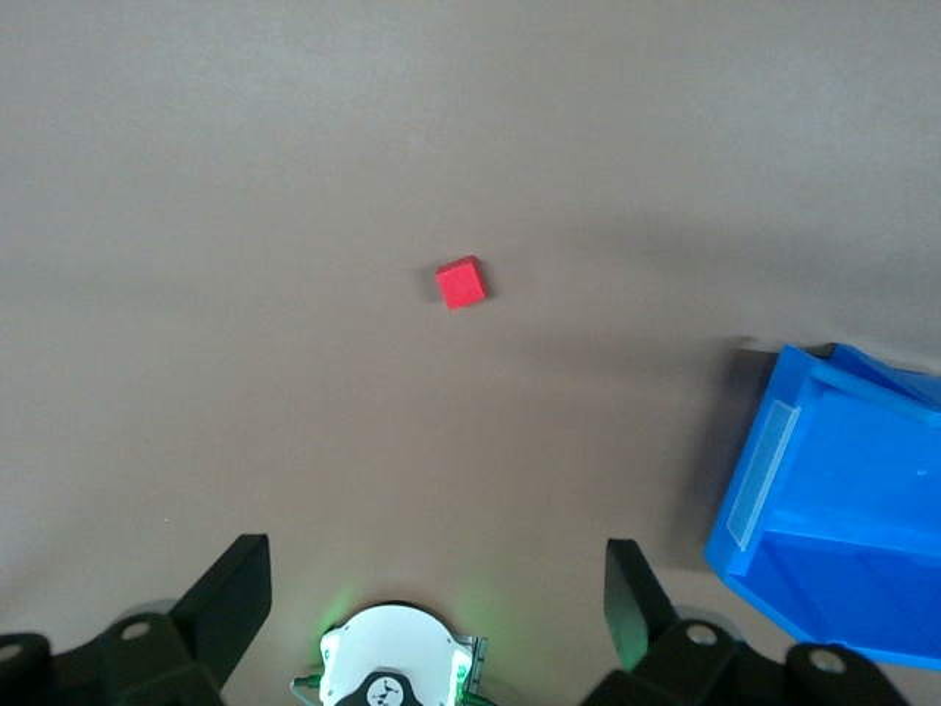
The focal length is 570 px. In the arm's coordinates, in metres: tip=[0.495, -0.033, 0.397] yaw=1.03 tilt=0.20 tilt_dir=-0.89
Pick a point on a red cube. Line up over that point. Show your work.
Red cube: pixel (459, 278)
Going straight down, the gripper lands at: (492, 310)
Error right in the image ~ -0.029 m
Error up in the image ~ 0.034 m
Image right, in the arm's axes = (cos(yaw), sin(yaw)) = (cos(1.03), sin(1.03)) = (0.515, 0.857)
Image up, in the arm's axes = (-sin(yaw), cos(yaw)) = (-0.857, 0.515)
Move = error right * image right + error up * image up = -0.029 * (0.515, 0.857) + 0.034 * (-0.857, 0.515) = (-0.044, -0.007) m
New position = tip + move = (0.495, -0.033) + (-0.044, -0.007) = (0.451, -0.040) m
Distance to move = sqrt((-0.044)**2 + (-0.007)**2) = 0.045 m
Lined up before moving (within 0.02 m)? 0.045 >= 0.02, so no
